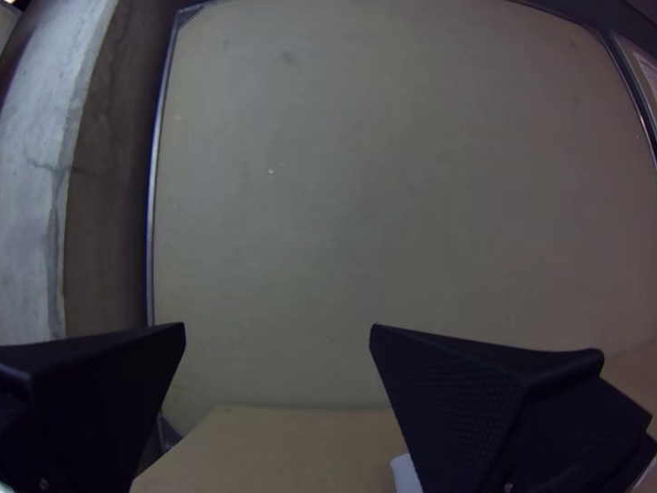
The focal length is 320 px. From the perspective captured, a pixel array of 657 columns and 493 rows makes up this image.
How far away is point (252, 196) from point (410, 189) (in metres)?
0.31

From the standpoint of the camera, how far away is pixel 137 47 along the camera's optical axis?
1.902 feet

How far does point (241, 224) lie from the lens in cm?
61.1

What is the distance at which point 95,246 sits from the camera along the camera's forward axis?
1.591 ft

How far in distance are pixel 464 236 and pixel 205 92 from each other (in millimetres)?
657

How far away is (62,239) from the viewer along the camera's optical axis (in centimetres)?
40.2

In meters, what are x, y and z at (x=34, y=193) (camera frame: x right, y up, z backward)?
(-0.557, 0.109, -0.402)

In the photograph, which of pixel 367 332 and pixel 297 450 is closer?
pixel 297 450

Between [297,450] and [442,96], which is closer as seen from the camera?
[297,450]

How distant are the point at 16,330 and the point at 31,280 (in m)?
0.13

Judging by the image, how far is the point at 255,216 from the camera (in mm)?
610

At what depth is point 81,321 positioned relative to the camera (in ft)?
1.41

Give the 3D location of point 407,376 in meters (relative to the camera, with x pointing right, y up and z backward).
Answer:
(0.024, -0.037, -0.084)

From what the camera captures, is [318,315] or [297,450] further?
[318,315]

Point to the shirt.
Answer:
(406,474)

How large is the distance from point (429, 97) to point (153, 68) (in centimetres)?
70.3

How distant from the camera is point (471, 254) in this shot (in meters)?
0.58

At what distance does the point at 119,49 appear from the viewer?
517 millimetres
